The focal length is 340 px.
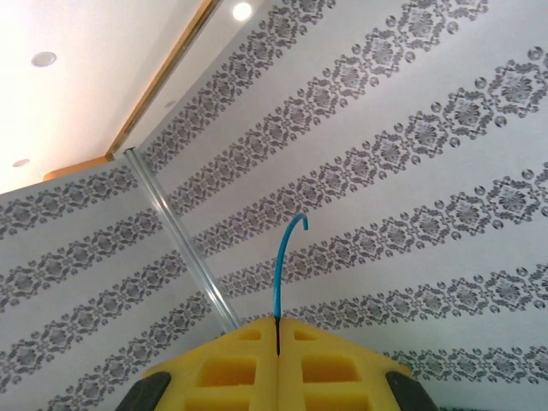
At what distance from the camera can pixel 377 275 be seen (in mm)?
638

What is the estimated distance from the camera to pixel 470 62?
1.405 ft

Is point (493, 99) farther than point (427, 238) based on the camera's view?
No

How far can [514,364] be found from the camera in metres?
0.543

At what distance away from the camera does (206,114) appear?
73.8cm

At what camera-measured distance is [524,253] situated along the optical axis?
0.472 m

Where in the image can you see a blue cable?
(278, 268)

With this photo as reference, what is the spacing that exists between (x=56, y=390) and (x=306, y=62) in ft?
2.613

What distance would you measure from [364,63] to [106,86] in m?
2.524

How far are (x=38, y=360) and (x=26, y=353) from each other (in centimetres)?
2.6

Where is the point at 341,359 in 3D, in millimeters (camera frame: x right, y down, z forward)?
(14, 31, 70)

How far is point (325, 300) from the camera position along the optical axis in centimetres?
74.2

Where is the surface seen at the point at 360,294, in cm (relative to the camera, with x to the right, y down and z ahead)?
(17.4, 17.2, 68.1)

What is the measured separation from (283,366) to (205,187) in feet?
2.598

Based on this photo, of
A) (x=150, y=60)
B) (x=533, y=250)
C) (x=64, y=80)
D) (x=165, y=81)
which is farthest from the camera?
(x=165, y=81)

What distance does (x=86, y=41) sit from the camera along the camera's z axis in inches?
76.47

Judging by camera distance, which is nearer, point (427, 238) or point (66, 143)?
point (427, 238)

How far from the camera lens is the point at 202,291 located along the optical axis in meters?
0.953
